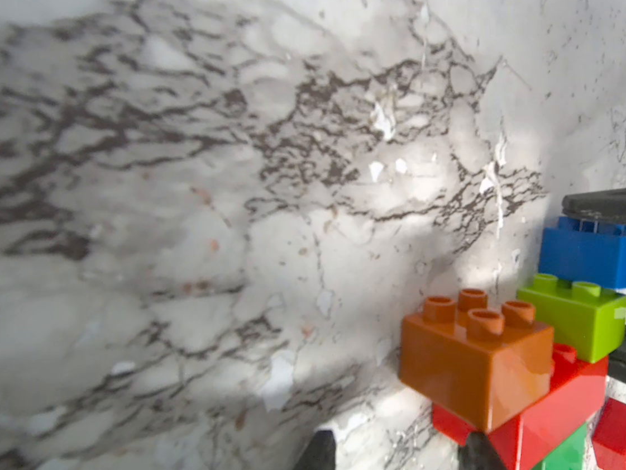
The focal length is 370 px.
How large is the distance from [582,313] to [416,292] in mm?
60

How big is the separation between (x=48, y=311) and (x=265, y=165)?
44 mm

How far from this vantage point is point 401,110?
103mm

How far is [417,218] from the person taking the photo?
110 mm

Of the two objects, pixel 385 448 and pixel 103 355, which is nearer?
pixel 103 355

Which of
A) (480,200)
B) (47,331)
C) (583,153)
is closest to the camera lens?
(47,331)

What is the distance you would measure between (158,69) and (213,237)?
31 mm

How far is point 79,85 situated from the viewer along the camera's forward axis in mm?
71

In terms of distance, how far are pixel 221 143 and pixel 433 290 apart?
0.075 metres

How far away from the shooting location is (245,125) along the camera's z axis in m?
0.084

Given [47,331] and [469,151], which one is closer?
[47,331]

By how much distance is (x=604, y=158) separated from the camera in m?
0.170

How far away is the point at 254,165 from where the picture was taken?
0.086 metres

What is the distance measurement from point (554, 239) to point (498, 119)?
0.054 metres

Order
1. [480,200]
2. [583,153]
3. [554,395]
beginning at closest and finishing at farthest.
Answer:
[554,395] → [480,200] → [583,153]

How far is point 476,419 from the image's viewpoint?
85mm

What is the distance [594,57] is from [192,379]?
0.202 m

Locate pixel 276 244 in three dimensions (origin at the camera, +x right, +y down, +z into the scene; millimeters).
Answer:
(-7, 2, 90)

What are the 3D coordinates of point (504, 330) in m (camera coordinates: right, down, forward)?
(0.052, 0.024, 0.094)

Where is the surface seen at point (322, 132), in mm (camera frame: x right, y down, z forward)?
(3, -23, 92)

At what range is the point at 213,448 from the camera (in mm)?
88

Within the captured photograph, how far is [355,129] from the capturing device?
9.6 cm

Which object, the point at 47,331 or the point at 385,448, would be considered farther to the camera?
the point at 385,448
